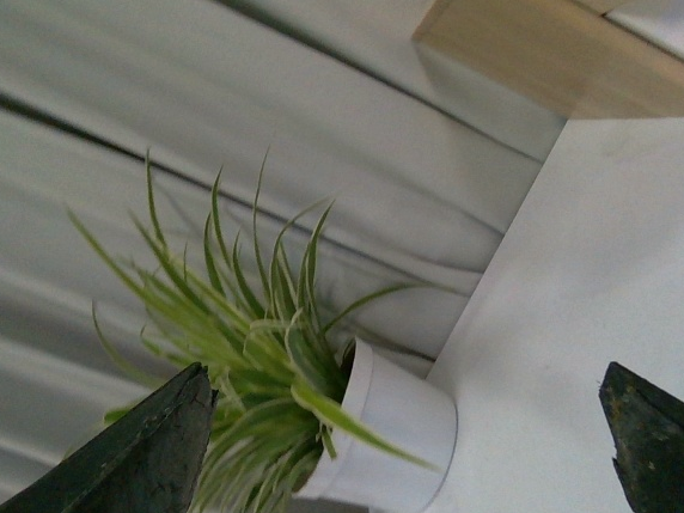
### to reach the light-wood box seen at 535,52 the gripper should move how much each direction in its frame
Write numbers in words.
Right by five inches, then up by two inches, then forward by thirteen inches.

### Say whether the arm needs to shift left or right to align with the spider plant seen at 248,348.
Left.

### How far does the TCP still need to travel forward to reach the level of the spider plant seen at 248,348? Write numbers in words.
Eleven inches.

